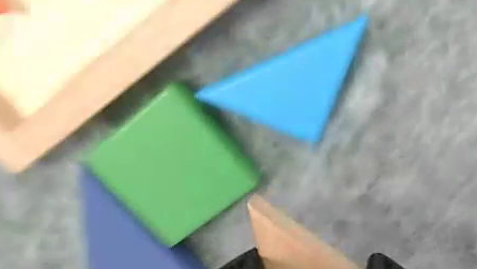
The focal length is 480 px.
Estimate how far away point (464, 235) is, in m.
0.159
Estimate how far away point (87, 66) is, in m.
0.135
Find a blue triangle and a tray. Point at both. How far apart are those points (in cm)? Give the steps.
Blue triangle: at (289, 91), depth: about 13.1 cm
Tray: at (150, 38), depth: about 12.5 cm
Gap across the image: about 3.8 cm
Depth gap = 13.1 - 12.5 = 0.6 cm
Distance = sqrt(gap across the image^2 + depth gap^2) = sqrt(3.8^2 + 0.6^2) = 3.8 cm
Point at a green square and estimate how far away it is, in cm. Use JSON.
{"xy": [171, 163], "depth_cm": 14.2}
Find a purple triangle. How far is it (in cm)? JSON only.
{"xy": [124, 247], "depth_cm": 15.6}
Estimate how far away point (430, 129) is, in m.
0.142
